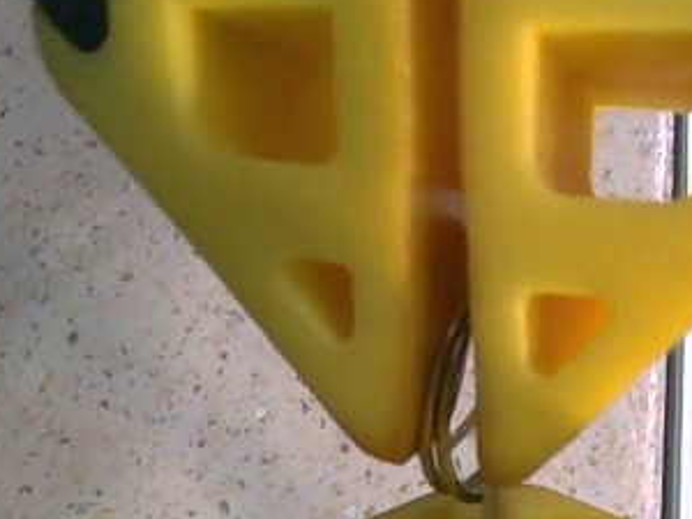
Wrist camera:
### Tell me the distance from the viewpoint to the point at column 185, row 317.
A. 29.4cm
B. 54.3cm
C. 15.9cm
A

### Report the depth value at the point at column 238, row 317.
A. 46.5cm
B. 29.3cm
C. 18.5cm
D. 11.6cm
B

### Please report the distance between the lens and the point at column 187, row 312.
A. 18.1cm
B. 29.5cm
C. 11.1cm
B

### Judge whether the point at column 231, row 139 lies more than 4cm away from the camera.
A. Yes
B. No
A

